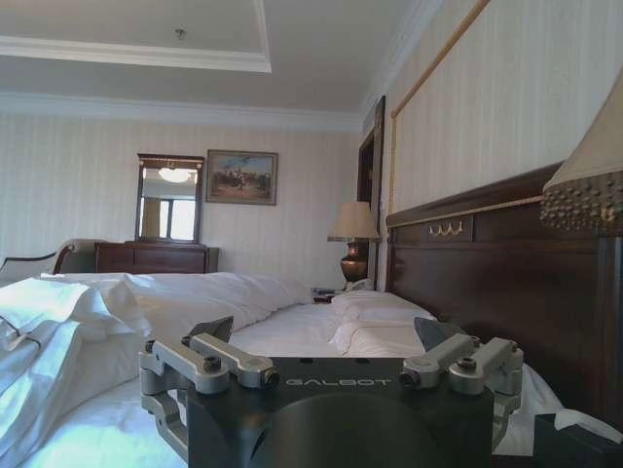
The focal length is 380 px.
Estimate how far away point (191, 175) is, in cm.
421.9
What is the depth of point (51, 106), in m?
4.19
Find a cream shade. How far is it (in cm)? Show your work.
Position in the image: (353, 226)
Edges: (353, 202), (353, 241)
Size in pixels = 241 - 202 = 39 px
True size ≈ 31.6 cm
Depth = focal length · true size / size in pixels = 380 · 31.6 / 39 = 307.9 cm
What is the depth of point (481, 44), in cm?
150.4
